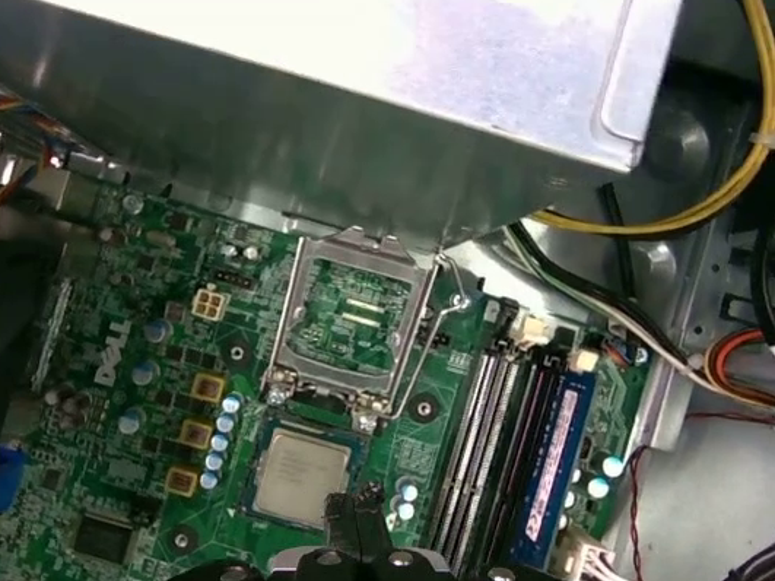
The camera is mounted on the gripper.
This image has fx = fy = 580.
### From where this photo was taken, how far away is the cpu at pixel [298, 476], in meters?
Roughly 0.217 m.

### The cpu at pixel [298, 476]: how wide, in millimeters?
Around 34 mm across.

